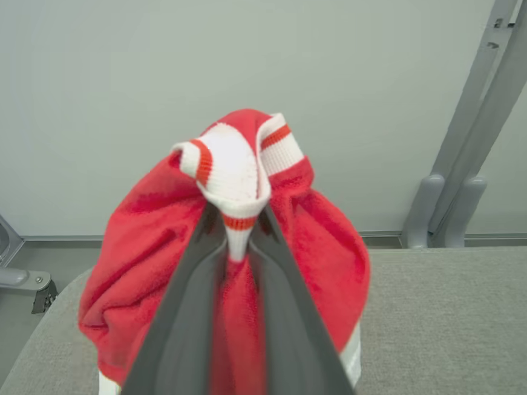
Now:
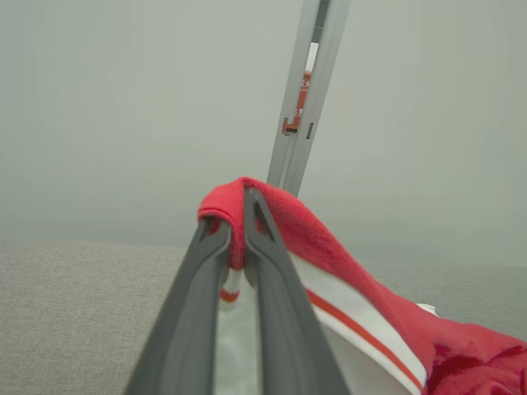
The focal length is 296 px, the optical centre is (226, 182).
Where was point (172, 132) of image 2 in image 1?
[316, 73]
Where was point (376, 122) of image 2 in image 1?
out of view
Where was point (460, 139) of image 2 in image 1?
out of view
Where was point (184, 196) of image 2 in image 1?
[331, 154]
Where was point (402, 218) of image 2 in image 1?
out of view
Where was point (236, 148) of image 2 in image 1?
[411, 80]
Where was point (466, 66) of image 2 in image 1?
out of view
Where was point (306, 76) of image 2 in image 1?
out of view
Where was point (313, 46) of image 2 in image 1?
out of view
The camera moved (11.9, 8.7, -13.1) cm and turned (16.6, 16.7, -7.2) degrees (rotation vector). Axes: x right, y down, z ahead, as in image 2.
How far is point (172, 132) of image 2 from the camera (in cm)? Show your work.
In image 1: (316, 73)
Lens distortion: small
Without the rotation = (316, 73) rotated by (-16.6, -16.7, 7.2) degrees = (231, 172)
Disparity in x = 231 - 172 = 59 px
Pixels from centre = 231 - 226 = 5 px
Depth = (focal length * move right - pixels from centre * move ahead) / disparity = (296 * 11.9 - 5 * (-13.1)) / 59 = (3522.4 - (-65.5)) / 59 = 3587.9 / 59 = 60.8 cm
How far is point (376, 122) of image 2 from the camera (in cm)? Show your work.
In image 1: out of view, so can't triangulate
Estimated depth ~ 62.3 cm
